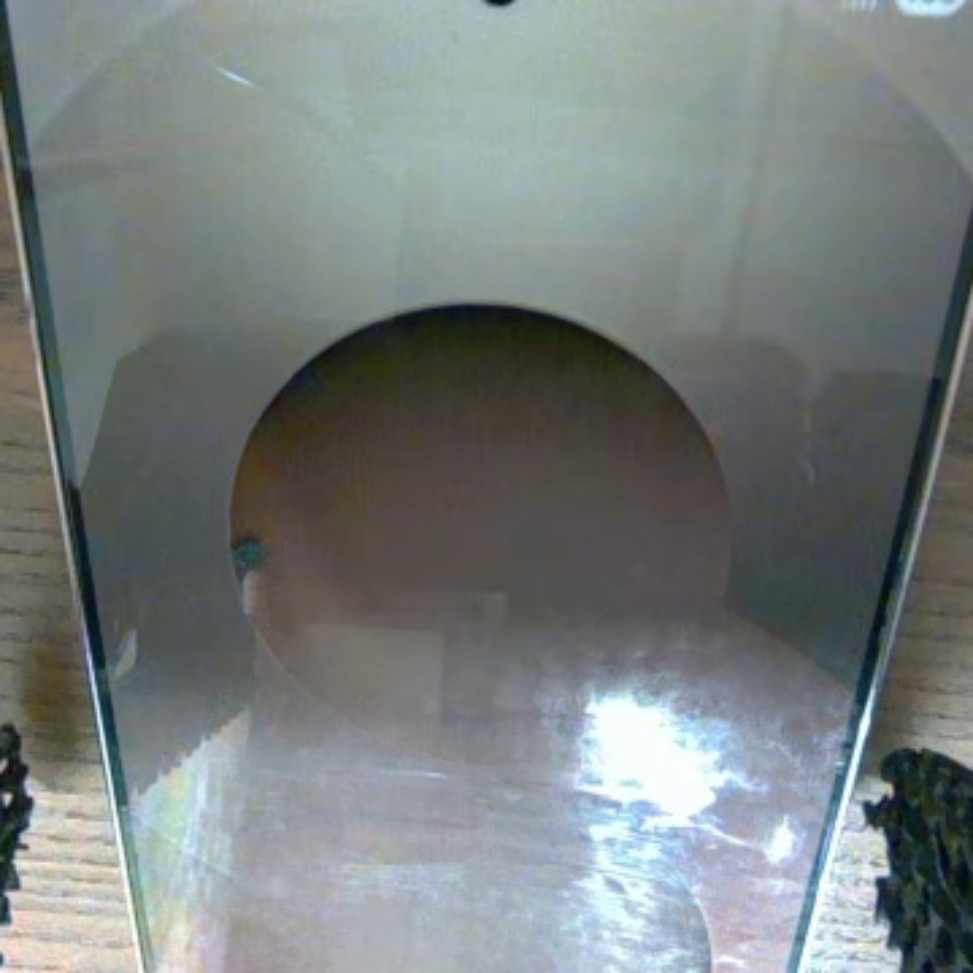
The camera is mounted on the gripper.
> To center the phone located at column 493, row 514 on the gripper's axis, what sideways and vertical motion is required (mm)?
right 3 mm / up 32 mm
